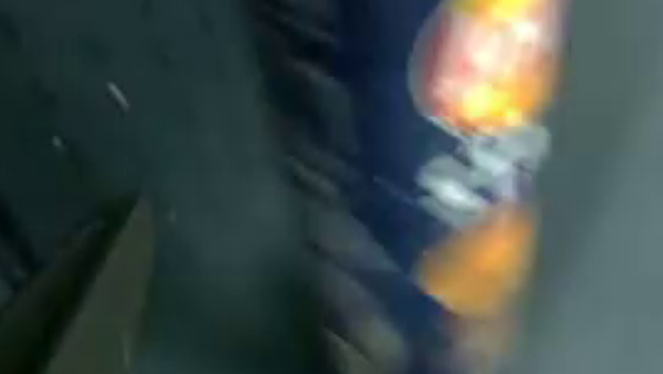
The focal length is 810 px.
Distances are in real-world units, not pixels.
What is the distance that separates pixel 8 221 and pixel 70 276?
17.7 cm

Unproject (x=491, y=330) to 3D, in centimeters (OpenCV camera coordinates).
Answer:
(5.2, 4.7, 25.8)

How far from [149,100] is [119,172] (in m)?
0.029

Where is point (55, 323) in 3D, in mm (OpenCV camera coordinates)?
(-32, 16, 97)

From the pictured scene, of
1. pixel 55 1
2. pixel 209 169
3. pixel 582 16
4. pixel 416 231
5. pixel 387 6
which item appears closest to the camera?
pixel 387 6

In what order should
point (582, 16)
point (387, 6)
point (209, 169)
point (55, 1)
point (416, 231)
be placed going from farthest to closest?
point (582, 16) > point (209, 169) > point (55, 1) > point (416, 231) > point (387, 6)

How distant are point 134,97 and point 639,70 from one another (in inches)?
9.80

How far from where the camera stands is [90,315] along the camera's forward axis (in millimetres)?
100

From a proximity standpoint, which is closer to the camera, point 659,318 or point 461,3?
point 461,3

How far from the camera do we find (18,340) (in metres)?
0.093

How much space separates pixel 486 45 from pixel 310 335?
0.606 ft

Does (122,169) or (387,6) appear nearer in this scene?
(387,6)

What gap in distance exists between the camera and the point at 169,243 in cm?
34.8

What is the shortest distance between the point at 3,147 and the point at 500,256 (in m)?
0.155

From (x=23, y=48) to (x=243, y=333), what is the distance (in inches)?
5.32

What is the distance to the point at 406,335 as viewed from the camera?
0.244 meters

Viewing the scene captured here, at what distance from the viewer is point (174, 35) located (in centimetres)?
31.8

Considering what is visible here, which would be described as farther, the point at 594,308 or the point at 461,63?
the point at 594,308

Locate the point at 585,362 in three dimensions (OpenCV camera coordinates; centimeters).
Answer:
(9.6, 6.7, 29.8)

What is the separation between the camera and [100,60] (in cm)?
28.8

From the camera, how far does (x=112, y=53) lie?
0.961 feet

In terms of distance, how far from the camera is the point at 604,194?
1.160ft

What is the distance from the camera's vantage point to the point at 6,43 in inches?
10.01
